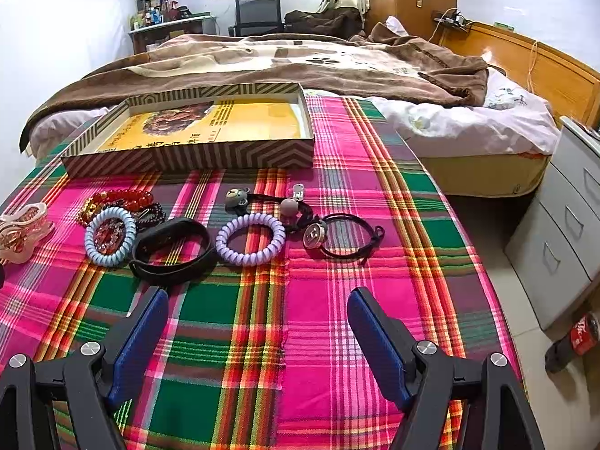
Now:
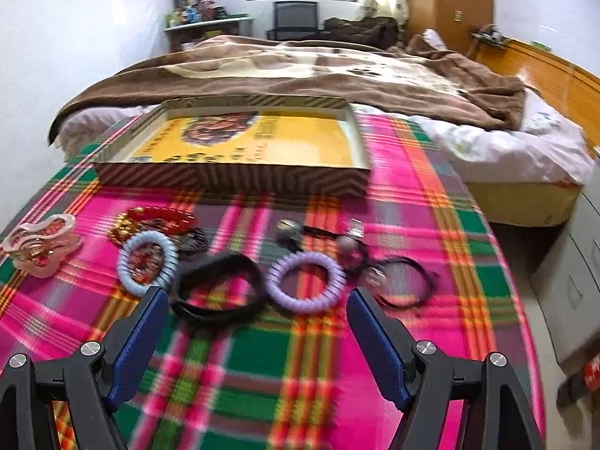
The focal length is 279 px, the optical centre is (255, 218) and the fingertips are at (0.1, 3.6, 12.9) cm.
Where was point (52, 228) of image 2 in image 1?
[26, 217]
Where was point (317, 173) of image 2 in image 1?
[263, 147]
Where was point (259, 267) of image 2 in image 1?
[209, 231]
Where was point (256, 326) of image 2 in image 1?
[208, 281]
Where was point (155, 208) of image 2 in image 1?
[118, 191]
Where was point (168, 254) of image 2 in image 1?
[128, 225]
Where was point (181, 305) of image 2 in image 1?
[137, 265]
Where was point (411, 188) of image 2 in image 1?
[358, 156]
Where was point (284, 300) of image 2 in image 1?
[232, 256]
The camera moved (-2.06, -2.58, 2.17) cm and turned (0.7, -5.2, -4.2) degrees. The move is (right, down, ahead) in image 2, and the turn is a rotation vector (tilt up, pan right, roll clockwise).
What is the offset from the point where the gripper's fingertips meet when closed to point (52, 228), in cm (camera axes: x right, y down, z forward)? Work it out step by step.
In image 1: (26, 217)
Lens distortion: too large to triangulate
Depth ≈ 21.7 cm
Right of the camera ≈ -19.6 cm
Down from the camera ≈ 1.0 cm
From the fingertips = (right, down, depth) − fingertips = (-19.6, 1.0, 21.7) − (0.1, 3.6, 12.9) = (-19.7, -2.6, 8.8) cm
Between the fingers? no
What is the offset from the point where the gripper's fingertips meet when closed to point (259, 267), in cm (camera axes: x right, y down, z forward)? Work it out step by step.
In image 1: (209, 231)
Lens distortion: small
Corrected for the turn = (209, 231) rotated by (-0.7, 5.2, 4.2) degrees = (234, 232)
Parallax in y = 232 − 267 = -35 px
Pixels from centre = 232 − 218 = 14 px
Depth = (focal length × move down − pixels from centre × move ahead) ÷ parallax = (279 × (-2.58) − 14 × 2.17) ÷ (-35) = (-719.82 − 30.38) ÷ (-35) = -750.2 ÷ (-35) = 21.4 cm
Right of the camera = (x − centre x) × depth ÷ focal length = (259 − 255) × 21.4 ÷ 279 = 0.3 cm
Down from the camera = (y − centre y) × depth ÷ focal length = (267 − 218) × 21.4 ÷ 279 = 3.8 cm
From the fingertips = (right, down, depth) − fingertips = (0.3, 3.8, 21.4) − (0.1, 3.6, 12.9) = (0.2, 0.2, 8.5) cm
Between the fingers? no
